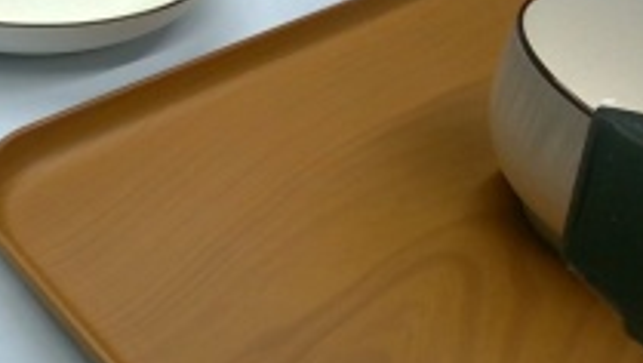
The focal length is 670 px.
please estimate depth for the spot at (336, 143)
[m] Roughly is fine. 0.26
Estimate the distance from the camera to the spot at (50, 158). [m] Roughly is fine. 0.22
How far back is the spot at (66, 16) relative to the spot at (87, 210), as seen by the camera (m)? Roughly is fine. 0.08
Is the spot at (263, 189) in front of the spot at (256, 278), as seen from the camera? no
